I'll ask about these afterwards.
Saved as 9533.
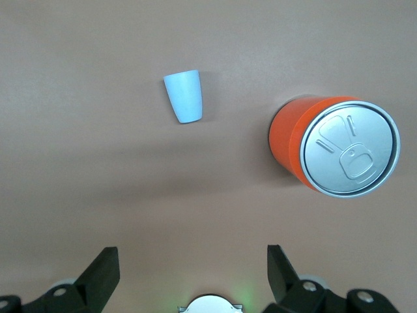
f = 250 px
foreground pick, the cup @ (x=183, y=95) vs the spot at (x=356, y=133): the spot at (x=356, y=133)
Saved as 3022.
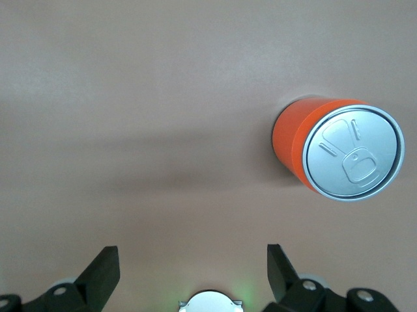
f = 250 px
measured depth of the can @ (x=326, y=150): 408 mm
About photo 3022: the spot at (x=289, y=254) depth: 681 mm
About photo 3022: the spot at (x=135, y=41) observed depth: 566 mm
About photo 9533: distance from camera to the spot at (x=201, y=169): 630 mm
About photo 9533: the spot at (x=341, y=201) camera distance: 641 mm
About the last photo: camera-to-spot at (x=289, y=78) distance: 574 mm
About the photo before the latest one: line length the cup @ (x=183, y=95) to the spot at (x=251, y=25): 221 mm
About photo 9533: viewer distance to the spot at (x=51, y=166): 631 mm
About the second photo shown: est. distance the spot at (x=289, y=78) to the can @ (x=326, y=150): 237 mm
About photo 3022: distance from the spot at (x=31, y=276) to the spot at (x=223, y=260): 561 mm
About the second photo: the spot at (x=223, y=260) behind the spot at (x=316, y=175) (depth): 275 mm
